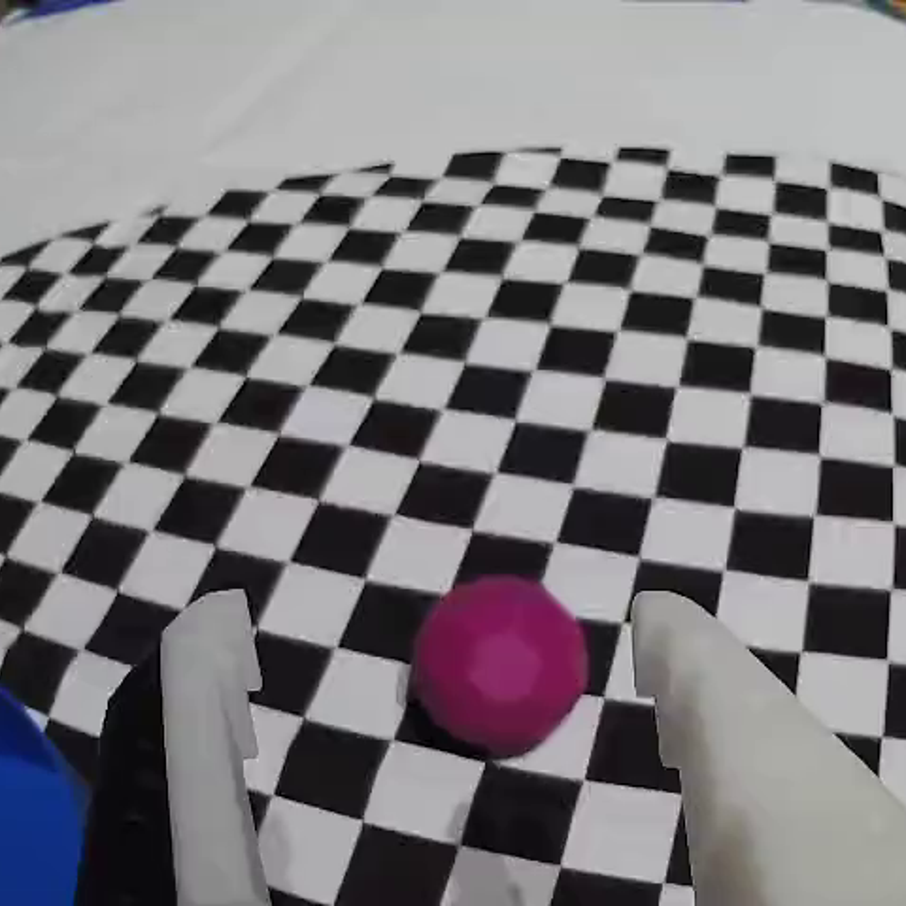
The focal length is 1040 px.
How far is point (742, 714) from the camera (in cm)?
9.2
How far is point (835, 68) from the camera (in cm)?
43.4
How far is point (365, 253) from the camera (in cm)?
33.3
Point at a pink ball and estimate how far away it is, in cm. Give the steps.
Location: (501, 665)
Edge pixels: (447, 731), (551, 593)
Apparent size = sqrt((551 - 447)**2 + (731 - 593)**2) = 173 px
True size ~ 3.3 cm
Distance = focal length * true size / apparent size = 1040 * 3.3 / 173 = 19.8 cm
